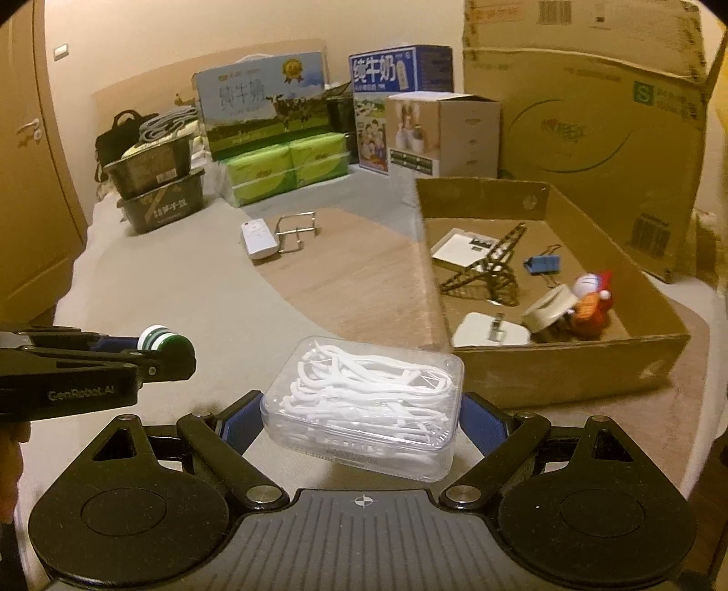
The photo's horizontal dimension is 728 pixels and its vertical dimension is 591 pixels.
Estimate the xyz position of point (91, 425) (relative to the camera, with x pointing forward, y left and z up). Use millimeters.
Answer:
(233, 255, -105)

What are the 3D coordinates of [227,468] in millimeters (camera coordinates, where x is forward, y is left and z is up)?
(65, 29, -34)

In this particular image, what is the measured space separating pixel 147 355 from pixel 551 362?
239 mm

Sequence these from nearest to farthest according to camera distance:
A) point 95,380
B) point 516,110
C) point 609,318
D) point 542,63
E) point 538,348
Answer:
point 95,380, point 538,348, point 609,318, point 542,63, point 516,110

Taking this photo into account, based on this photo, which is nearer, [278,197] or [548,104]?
[548,104]

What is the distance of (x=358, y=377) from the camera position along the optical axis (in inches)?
5.44

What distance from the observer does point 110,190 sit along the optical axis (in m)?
1.104

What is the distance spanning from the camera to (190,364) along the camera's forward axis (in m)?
0.186

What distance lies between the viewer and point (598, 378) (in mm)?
205

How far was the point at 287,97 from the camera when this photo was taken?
0.597 m

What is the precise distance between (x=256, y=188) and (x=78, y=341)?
529mm

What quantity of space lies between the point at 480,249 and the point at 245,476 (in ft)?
1.308

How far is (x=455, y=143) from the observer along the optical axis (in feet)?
1.405

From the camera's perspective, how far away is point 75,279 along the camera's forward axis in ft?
1.593

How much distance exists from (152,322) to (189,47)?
1.695 m

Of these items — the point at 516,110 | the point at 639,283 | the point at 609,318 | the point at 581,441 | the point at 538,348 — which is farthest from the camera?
the point at 516,110

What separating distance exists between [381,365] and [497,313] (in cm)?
21.4

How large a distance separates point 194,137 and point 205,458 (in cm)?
74.7

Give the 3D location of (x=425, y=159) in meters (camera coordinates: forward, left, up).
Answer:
(0.455, -0.091, 0.226)

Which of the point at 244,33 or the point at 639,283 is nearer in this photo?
the point at 639,283

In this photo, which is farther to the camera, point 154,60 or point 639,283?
point 154,60

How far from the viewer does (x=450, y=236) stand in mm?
429

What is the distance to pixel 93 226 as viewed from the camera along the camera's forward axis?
74.8 cm
